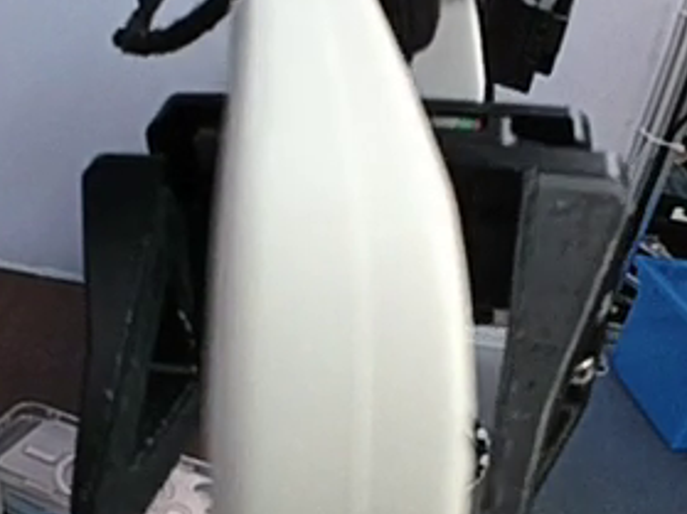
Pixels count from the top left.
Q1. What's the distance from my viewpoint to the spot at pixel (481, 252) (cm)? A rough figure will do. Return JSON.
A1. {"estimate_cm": 18}

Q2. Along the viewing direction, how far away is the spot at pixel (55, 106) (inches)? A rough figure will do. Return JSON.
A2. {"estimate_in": 26}

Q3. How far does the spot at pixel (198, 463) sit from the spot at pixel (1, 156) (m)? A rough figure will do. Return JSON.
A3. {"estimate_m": 0.36}

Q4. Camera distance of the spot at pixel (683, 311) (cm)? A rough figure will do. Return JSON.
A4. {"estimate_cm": 64}

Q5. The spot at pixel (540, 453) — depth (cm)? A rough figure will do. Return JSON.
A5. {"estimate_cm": 14}

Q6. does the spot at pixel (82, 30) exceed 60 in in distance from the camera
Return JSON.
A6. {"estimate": false}

